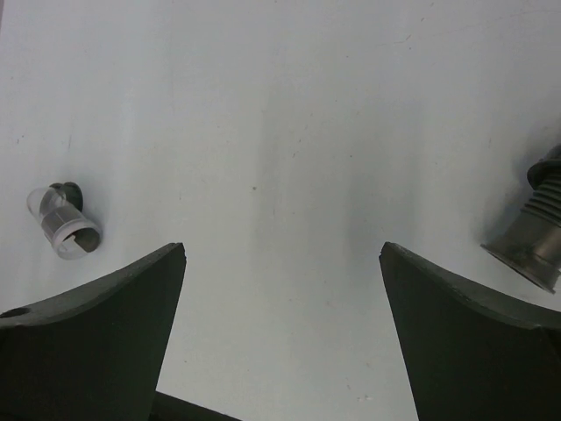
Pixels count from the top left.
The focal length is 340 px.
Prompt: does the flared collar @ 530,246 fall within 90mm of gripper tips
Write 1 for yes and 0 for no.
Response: 0

